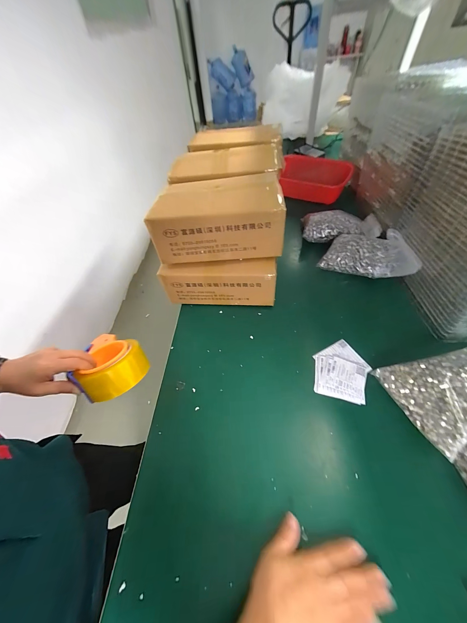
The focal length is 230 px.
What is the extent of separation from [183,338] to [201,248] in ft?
0.676

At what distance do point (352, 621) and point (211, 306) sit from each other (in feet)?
1.690

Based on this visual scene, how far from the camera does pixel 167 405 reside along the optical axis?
422 mm

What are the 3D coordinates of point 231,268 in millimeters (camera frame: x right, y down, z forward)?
(-4, -93, 491)

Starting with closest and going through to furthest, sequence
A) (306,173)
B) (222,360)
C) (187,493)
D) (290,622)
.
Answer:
(290,622)
(187,493)
(222,360)
(306,173)

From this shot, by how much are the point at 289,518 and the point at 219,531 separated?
107 mm

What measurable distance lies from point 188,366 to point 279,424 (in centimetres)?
21.1

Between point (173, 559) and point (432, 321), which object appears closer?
point (173, 559)

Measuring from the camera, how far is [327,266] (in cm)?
60.7

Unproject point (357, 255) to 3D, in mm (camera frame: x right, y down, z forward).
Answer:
(309, -139, 561)

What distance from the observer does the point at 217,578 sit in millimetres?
288

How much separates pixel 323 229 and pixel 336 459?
56.6 centimetres

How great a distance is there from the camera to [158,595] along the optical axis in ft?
0.926

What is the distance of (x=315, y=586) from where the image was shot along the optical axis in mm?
263

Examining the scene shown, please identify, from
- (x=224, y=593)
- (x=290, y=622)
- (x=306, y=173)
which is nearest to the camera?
(x=290, y=622)

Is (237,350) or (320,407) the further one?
(237,350)

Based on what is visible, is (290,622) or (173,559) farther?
(173,559)

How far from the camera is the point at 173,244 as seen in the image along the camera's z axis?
461 mm

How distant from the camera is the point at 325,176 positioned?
97.8 centimetres

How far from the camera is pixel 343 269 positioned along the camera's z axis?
1.944 feet

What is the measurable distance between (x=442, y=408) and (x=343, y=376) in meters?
0.143

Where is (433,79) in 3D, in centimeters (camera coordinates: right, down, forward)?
(56.0, -64.7, 62.9)

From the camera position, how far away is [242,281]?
0.492 metres
